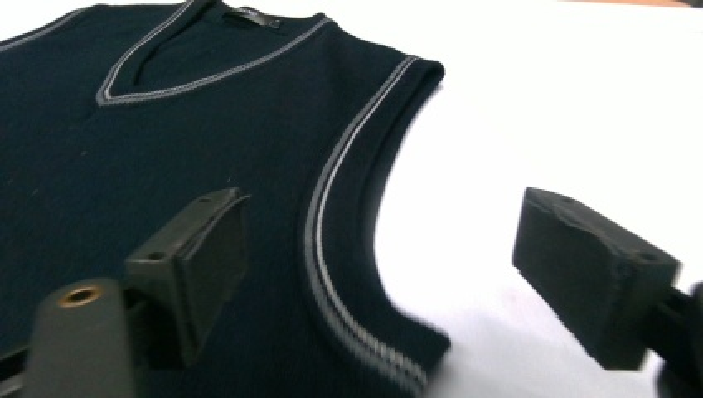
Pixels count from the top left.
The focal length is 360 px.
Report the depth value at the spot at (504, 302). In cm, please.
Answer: I'd say 13.7 cm.
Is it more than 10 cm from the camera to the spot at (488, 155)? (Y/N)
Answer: Y
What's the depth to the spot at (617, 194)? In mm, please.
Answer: Close to 167 mm.
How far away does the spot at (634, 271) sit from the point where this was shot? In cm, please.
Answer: Estimated at 6.6 cm.
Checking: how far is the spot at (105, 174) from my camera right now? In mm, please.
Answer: Approximately 190 mm.
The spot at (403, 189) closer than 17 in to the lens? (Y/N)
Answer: Y
